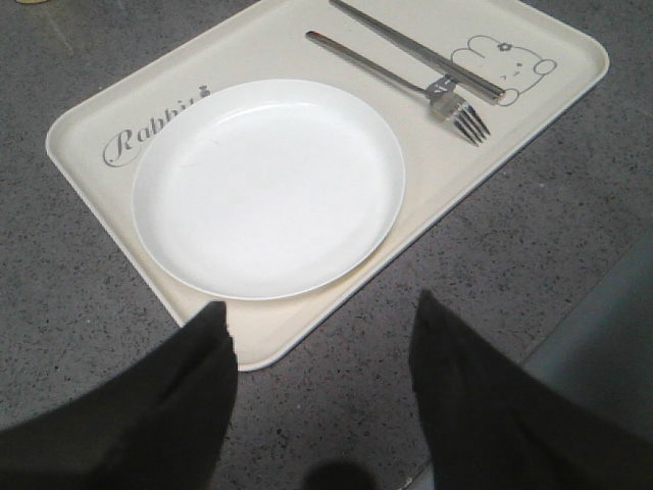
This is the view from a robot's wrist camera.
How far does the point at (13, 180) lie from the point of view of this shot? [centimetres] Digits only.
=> 37.8
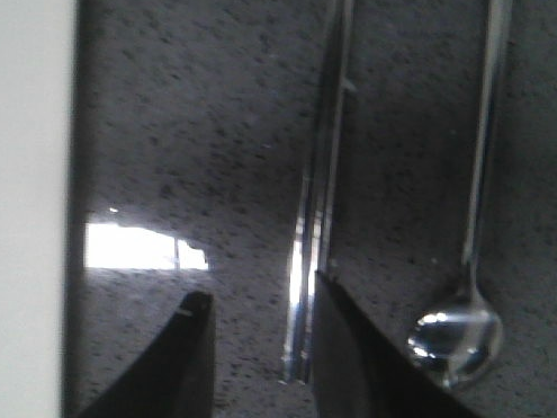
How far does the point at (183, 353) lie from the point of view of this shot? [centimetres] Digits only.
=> 8.8
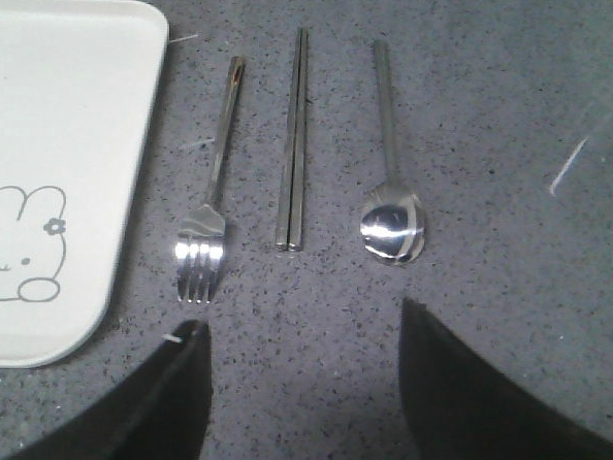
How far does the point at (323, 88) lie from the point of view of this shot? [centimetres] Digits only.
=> 34.5
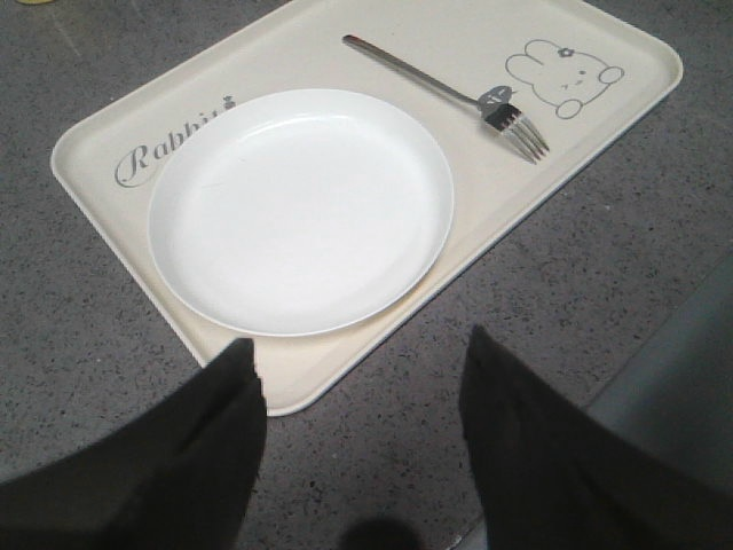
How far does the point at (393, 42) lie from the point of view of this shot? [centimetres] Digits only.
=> 43.9
